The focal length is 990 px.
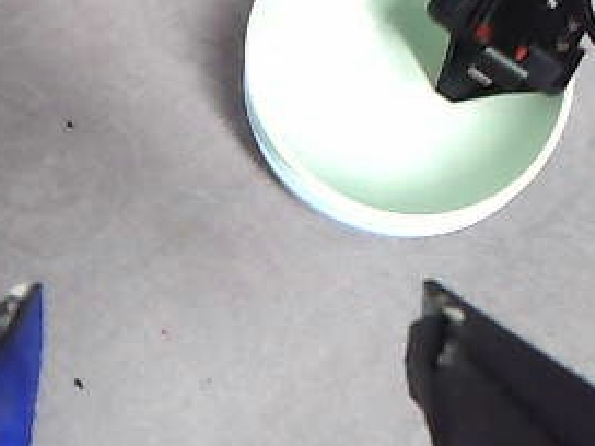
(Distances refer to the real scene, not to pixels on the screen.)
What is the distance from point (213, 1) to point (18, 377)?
41.1 centimetres

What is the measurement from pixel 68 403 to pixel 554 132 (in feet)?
0.794

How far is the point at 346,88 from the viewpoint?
483 mm

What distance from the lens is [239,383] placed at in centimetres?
45.6

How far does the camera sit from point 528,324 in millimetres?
479

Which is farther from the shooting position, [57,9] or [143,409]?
[57,9]

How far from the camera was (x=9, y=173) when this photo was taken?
0.468m

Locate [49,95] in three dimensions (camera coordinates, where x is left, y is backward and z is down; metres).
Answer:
(0.123, -0.481, -0.063)

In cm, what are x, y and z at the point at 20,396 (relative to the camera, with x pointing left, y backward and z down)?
(3.3, -11.8, 2.0)

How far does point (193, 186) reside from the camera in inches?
18.79

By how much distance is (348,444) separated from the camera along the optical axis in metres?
0.455

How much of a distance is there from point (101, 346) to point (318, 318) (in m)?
0.100

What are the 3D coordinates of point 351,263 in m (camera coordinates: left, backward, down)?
(-0.025, -0.476, 0.019)

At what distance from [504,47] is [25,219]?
0.232 m

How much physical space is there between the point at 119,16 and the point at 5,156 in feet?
0.305

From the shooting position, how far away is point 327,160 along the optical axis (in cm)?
47.1

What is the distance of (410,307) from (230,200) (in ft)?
0.321

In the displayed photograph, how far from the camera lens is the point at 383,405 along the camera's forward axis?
0.461m

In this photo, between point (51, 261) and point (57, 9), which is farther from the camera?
point (57, 9)

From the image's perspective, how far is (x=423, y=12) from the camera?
0.487 meters
